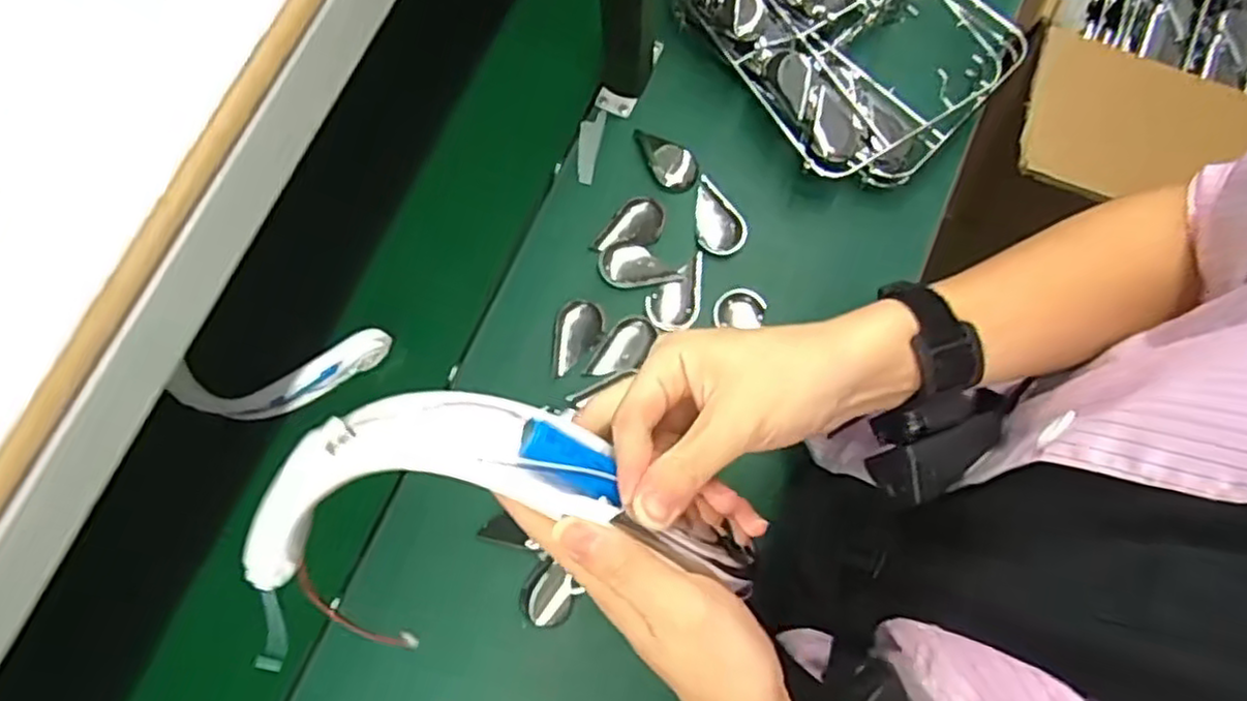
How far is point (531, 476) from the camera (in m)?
0.295
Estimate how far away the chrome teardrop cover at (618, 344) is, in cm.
72.1
